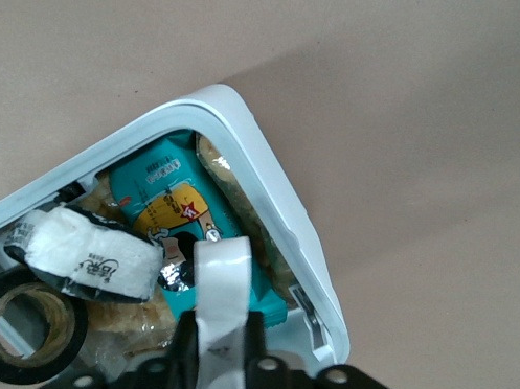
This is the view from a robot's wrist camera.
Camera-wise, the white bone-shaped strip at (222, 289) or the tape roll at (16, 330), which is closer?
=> the white bone-shaped strip
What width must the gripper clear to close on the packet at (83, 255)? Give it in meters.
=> around 0.035 m
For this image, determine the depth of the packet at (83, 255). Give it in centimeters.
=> around 17.0 cm
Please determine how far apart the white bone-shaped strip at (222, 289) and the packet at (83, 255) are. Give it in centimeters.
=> around 6.7 cm
